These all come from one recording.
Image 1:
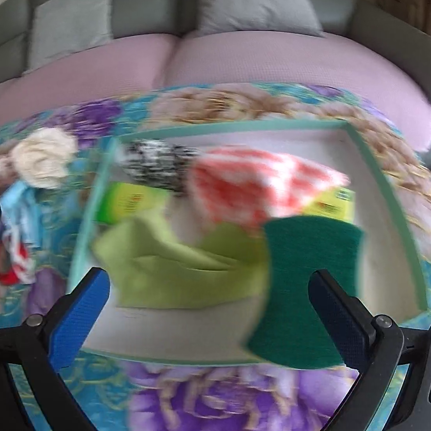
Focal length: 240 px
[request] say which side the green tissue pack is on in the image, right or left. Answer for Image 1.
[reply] left
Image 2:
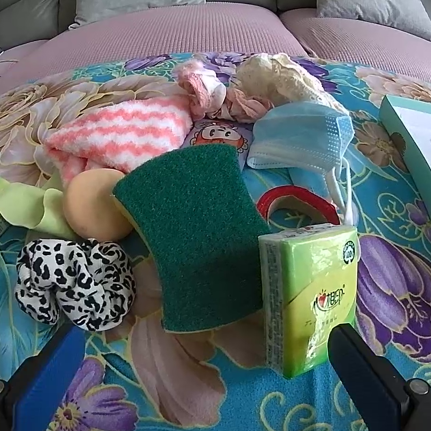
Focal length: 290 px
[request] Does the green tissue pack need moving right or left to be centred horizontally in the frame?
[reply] left
